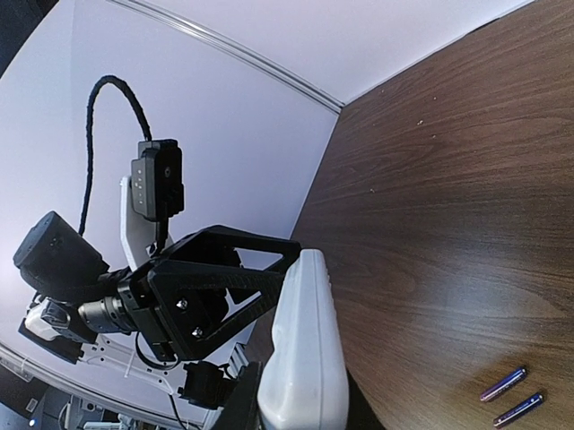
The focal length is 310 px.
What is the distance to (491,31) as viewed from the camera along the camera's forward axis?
34.6 centimetres

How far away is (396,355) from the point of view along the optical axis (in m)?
0.30

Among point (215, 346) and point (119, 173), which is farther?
point (119, 173)

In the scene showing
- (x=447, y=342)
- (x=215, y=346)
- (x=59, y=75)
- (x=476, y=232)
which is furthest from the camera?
(x=59, y=75)

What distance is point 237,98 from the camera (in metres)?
0.78

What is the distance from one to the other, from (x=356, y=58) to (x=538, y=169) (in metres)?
0.54

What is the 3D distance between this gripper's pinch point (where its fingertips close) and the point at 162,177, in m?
0.15

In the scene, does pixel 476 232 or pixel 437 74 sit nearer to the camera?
pixel 476 232

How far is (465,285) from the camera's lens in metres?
0.26

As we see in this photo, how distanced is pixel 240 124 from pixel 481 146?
2.016 ft

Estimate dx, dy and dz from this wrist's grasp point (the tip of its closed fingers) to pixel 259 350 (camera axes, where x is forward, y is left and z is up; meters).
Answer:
(0.523, 0.071, -0.245)

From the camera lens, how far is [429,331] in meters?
0.28

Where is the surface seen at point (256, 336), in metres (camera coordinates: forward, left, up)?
(0.662, 0.080, -0.285)

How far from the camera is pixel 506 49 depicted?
30.9 centimetres

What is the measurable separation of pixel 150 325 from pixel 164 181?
9.4cm

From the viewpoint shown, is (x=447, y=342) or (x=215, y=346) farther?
(x=447, y=342)

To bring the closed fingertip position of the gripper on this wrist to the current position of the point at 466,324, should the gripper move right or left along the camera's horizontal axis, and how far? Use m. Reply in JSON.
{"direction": "right", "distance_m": 0.164}

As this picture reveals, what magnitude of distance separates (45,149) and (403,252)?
2.697ft

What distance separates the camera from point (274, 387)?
6.5 cm

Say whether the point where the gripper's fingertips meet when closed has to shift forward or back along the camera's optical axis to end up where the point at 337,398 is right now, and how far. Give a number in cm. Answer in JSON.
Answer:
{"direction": "back", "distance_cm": 3.3}

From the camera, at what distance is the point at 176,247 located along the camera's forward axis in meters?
0.20

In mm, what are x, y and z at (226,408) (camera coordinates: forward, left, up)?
(65, 16, -49)

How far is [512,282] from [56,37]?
3.576 feet

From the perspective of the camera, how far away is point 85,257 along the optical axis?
0.20 m

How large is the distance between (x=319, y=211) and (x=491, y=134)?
41.1 centimetres

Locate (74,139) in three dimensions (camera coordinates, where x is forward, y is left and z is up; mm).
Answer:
(616, 545, 186)

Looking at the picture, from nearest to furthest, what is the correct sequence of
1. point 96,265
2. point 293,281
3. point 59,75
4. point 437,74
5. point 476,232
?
point 293,281, point 96,265, point 476,232, point 437,74, point 59,75
